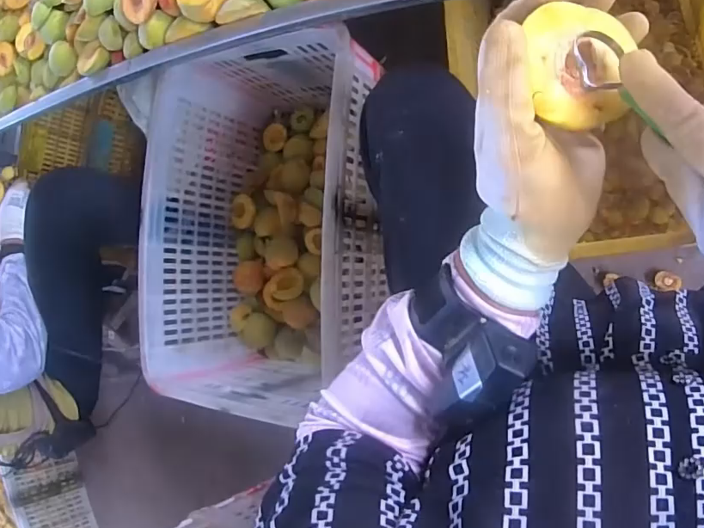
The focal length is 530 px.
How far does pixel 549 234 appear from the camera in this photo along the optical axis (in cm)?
25.0

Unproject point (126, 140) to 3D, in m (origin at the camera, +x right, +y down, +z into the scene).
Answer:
(-0.529, -0.254, 1.099)

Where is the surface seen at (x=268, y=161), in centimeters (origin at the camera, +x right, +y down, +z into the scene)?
(-17.3, -19.7, 103.0)

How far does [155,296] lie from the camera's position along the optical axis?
32.39 inches

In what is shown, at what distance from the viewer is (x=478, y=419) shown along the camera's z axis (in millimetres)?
266

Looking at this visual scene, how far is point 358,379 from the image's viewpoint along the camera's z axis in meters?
0.32

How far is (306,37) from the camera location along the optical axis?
718mm

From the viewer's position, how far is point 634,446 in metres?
0.21

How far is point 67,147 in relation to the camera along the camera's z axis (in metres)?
1.29

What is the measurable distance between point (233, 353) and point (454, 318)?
0.77 m

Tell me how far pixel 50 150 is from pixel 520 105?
1.36 meters

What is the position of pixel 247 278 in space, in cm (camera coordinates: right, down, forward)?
(-20.4, 2.9, 100.6)

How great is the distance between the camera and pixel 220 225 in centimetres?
99.7

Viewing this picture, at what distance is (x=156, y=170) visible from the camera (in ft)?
2.69
